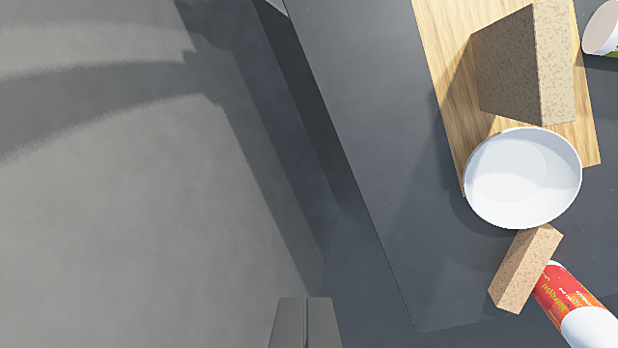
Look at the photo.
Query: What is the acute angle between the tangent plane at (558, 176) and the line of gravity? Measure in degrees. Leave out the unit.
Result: 44
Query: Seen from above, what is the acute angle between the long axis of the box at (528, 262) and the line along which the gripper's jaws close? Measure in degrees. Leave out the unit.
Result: 75
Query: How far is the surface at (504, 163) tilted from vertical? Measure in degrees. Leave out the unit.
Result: 90
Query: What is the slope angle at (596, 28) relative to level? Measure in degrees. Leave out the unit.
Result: 90
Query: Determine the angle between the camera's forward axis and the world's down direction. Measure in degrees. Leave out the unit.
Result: 19
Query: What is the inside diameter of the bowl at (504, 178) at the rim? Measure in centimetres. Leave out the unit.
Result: 15
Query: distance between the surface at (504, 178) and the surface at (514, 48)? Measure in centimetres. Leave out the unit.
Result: 25
